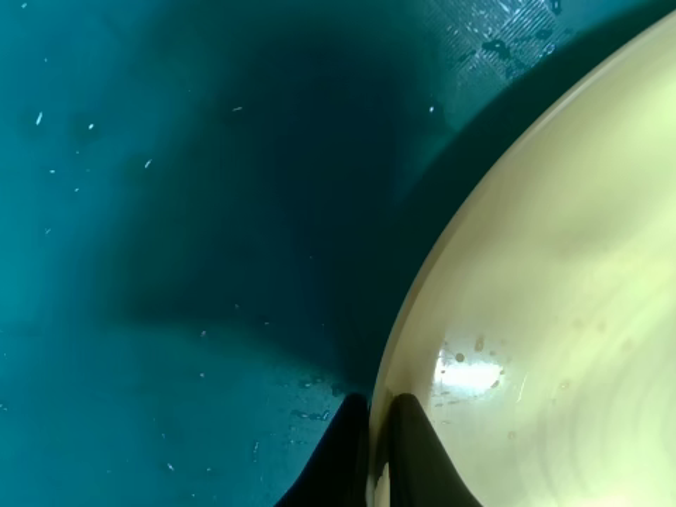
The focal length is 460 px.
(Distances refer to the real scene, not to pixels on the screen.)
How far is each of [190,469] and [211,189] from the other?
0.069 metres

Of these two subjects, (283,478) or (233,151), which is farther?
(283,478)

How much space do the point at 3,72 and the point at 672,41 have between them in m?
0.114

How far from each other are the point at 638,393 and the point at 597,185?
0.162 feet

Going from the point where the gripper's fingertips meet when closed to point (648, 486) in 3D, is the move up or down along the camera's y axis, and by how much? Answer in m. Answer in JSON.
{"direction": "down", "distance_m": 0.022}

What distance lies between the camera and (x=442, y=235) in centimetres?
8.6

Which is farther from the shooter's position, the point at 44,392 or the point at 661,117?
the point at 44,392

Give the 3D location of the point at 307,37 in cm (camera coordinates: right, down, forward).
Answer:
(-0.5, -3.7, 7.8)

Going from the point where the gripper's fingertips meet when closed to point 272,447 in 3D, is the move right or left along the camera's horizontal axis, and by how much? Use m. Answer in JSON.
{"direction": "left", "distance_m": 0.023}

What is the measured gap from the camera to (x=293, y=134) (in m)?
0.084

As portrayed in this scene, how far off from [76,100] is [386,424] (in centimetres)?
8.5

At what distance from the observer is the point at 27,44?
3.22 inches

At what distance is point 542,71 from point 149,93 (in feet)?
0.223

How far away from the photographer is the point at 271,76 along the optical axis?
0.080 meters

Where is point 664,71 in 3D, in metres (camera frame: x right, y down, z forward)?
(0.056, -0.031, 0.073)

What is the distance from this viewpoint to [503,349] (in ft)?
0.299

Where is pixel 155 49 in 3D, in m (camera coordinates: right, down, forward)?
(-0.031, -0.035, 0.080)

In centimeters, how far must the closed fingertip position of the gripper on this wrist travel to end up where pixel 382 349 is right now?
1.4

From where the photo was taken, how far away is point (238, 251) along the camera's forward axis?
92 millimetres

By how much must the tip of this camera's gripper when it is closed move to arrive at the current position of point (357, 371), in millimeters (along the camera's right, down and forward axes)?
(-4, -9, 4)

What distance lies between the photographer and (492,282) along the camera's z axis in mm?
87

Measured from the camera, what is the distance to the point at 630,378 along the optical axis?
0.305ft

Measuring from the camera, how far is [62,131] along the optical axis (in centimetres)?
8.6

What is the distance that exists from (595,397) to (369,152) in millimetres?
72
